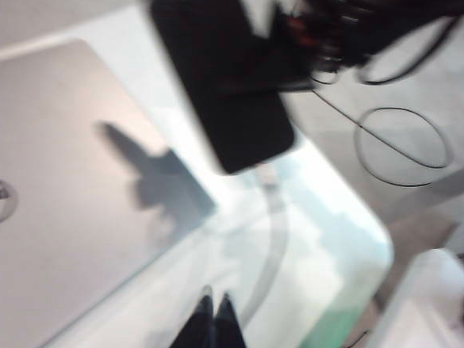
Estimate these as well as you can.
Q: How much reach is still needed along the approach axis to get level with the phone at pixel 227,83? Round it. Reply in plain English.
A: Around 22 cm forward.
